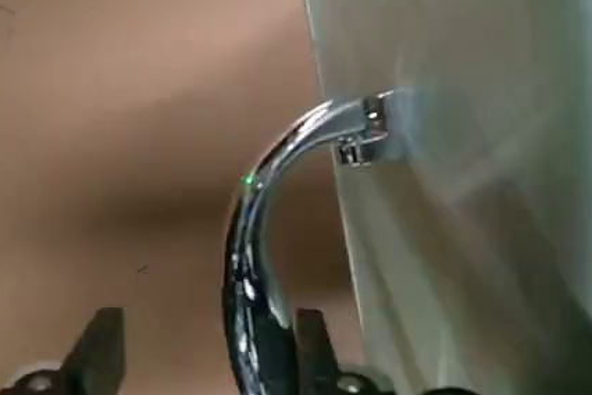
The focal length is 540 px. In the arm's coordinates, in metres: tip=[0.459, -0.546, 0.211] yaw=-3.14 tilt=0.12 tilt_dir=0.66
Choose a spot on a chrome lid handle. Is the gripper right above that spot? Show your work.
Chrome lid handle: at (259, 262)
Where the gripper would land: (214, 323)
Offset right in the picture ≈ 0.013 m
Offset up in the picture ≈ 0.019 m
Picture right, in the arm's axes = (cos(yaw), sin(yaw)) = (cos(-3.14), sin(-3.14)) = (-1.000, -0.002)
Picture up, in the arm's axes = (-sin(yaw), cos(yaw)) = (0.002, -1.000)
Move = offset right * picture right + offset up * picture up = 0.013 * (-1.000, -0.002) + 0.019 * (0.002, -1.000) = (-0.013, -0.019) m
Target = tip + move = (0.459, -0.546) + (-0.013, -0.019) = (0.446, -0.565) m
Distance to move = sqrt((-0.013)^2 + (-0.019)^2) = 0.023 m
Lined up (within 0.02 m)? 0.023 >= 0.02, so no
